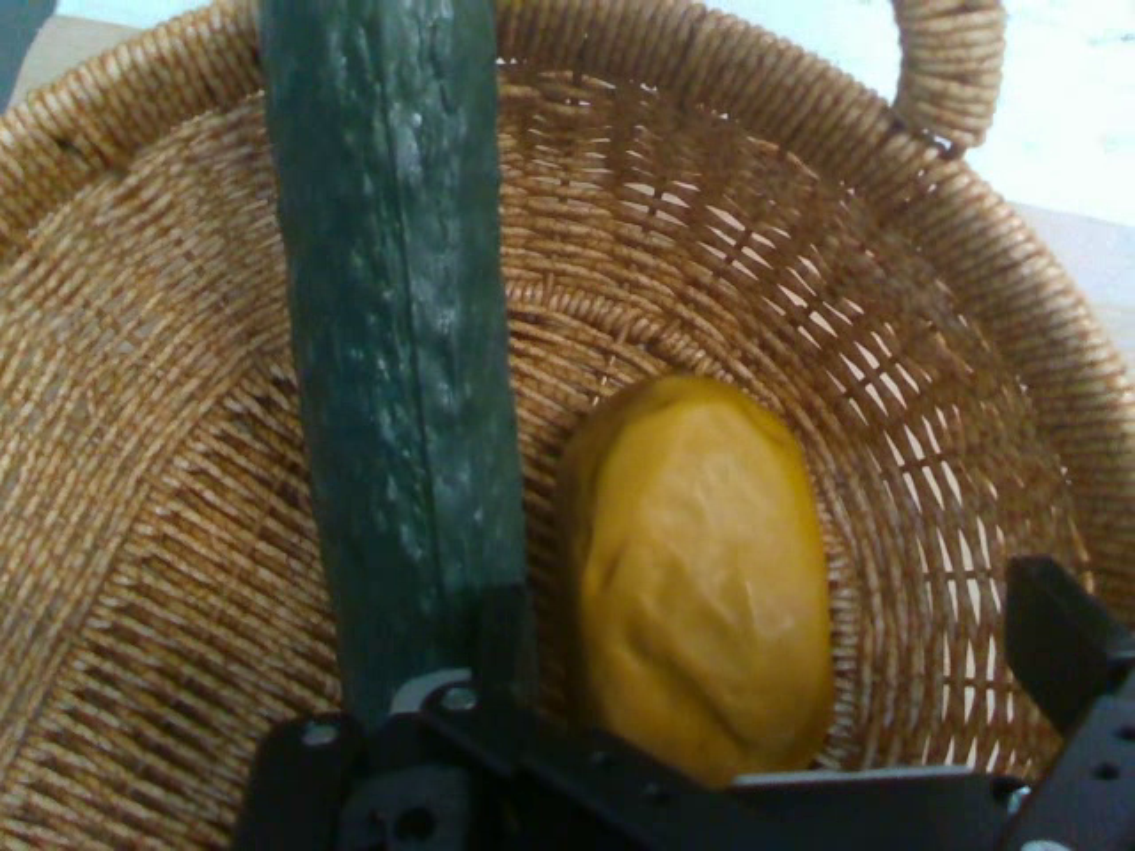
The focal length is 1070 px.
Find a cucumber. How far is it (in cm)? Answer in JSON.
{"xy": [380, 87], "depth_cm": 17.3}
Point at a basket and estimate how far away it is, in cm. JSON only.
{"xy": [722, 211], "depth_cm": 24.4}
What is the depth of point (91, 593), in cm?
25.3
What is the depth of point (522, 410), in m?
0.26
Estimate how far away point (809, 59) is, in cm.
20.3
